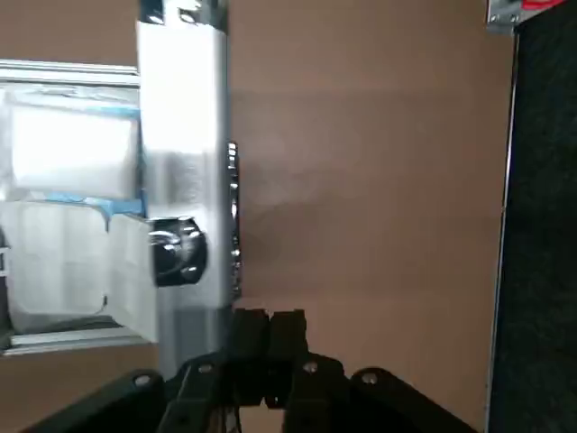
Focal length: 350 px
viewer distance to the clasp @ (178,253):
16.3cm.
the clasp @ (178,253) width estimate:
2.5cm.
